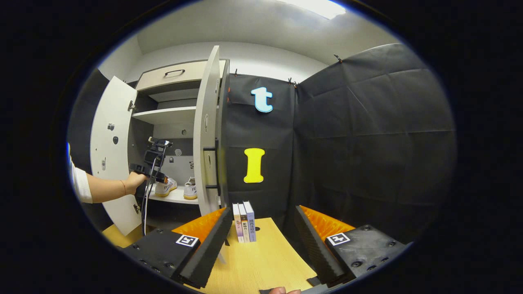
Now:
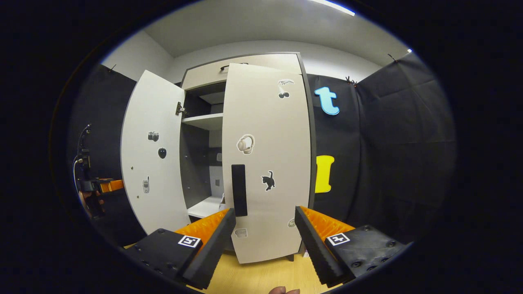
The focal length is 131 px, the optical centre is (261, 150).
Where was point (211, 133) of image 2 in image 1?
[156, 127]
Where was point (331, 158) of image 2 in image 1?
[262, 151]
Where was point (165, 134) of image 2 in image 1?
[118, 125]
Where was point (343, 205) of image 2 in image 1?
[280, 196]
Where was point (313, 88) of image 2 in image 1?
[249, 88]
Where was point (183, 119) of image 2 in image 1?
[132, 114]
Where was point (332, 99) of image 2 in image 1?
[268, 98]
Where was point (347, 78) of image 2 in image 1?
[289, 79]
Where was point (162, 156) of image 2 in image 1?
[115, 142]
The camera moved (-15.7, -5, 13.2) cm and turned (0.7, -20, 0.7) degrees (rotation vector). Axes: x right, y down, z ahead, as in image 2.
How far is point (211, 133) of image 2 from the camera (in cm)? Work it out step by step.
In image 1: (156, 127)
Lens distortion: too large to triangulate
Depth ≈ 73.0 cm
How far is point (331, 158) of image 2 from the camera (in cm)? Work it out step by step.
In image 1: (262, 151)
Lens distortion: too large to triangulate
Depth ≈ 89.3 cm
